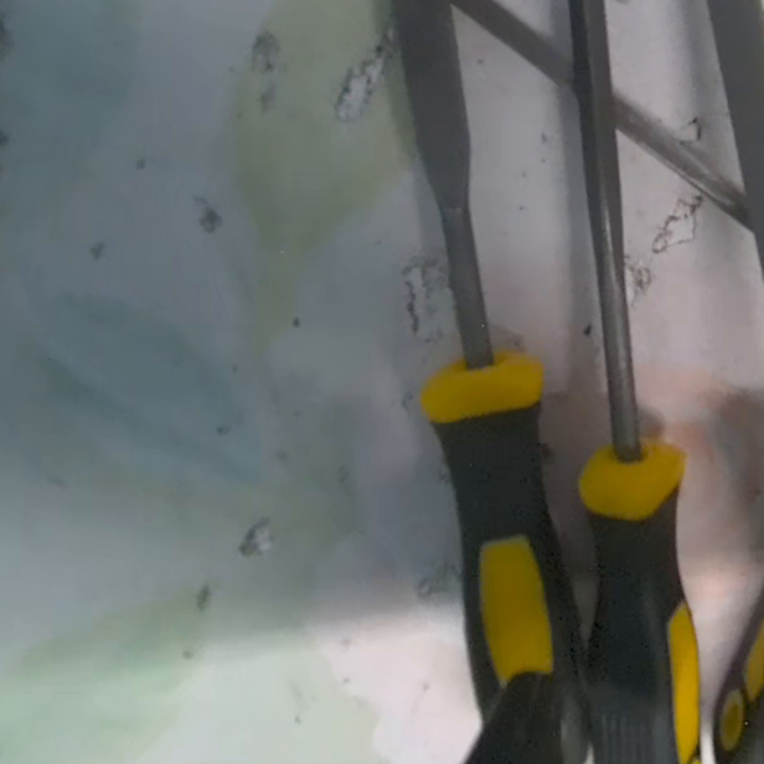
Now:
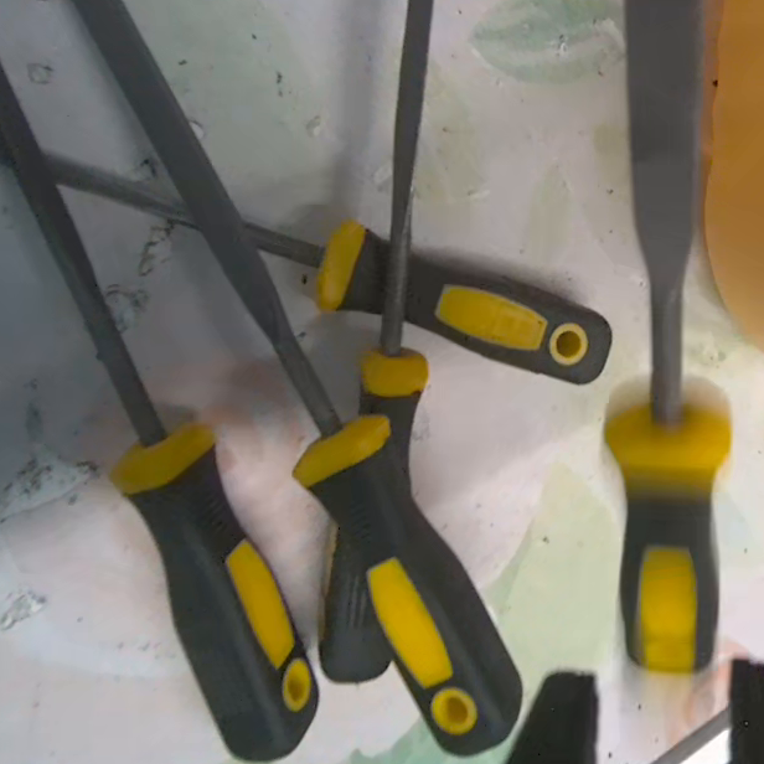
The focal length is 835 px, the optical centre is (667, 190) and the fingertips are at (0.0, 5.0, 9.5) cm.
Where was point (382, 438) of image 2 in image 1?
out of view
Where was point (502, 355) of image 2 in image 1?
out of view
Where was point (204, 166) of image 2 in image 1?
out of view
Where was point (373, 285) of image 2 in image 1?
out of view
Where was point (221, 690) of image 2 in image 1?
out of view
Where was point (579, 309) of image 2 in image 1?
out of view
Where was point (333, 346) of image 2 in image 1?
out of view
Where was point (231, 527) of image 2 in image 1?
[675, 582]
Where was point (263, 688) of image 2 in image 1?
out of view
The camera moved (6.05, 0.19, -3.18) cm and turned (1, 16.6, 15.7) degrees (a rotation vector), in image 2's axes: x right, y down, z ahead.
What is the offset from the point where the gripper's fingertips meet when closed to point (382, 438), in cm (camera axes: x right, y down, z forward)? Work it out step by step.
Same point in image 1: out of view, so can't triangulate
Estimated depth ~ 15.0 cm
Right of the camera ~ -5.1 cm
Down from the camera ~ 4.1 cm
Offset = (right, down, depth) - fingertips = (-5.1, 4.1, 15.0) - (0.0, 5.0, 9.5) = (-5.1, -0.9, 5.5) cm
Would the fingertips close on that exact spot? no
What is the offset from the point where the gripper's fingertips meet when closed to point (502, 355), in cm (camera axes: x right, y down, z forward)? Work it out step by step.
Same point in image 1: out of view, so can't triangulate
Estimated depth ~ 17.1 cm
Right of the camera ~ -3.4 cm
Down from the camera ~ 3.1 cm
Offset = (right, down, depth) - fingertips = (-3.4, 3.1, 17.1) - (0.0, 5.0, 9.5) = (-3.4, -1.9, 7.6) cm
Would the fingertips close on that exact spot? no
